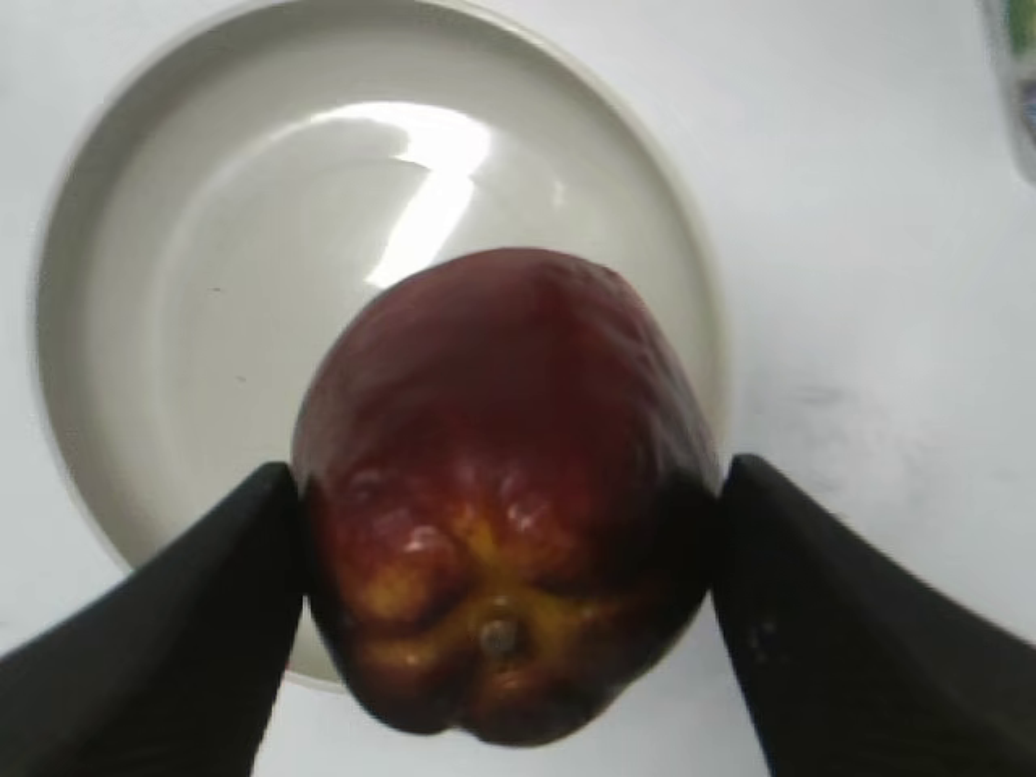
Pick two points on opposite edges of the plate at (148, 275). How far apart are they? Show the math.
Physical size: about 19.3 cm
Opposite edges: (35, 320), (673, 180)
Size in the image = sqrt((673 - 35)^2 + (320 - 180)^2) = 653 px
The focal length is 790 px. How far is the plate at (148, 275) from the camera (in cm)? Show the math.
Depth = focal length * physical size / size in the image = 790 * 19.3 / 653 = 23.3 cm
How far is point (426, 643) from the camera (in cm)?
9.3
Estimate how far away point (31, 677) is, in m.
0.070
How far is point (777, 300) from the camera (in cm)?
23.3
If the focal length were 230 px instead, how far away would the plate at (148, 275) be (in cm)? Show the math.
Depth = focal length * physical size / size in the image = 230 * 19.3 / 653 = 6.8 cm
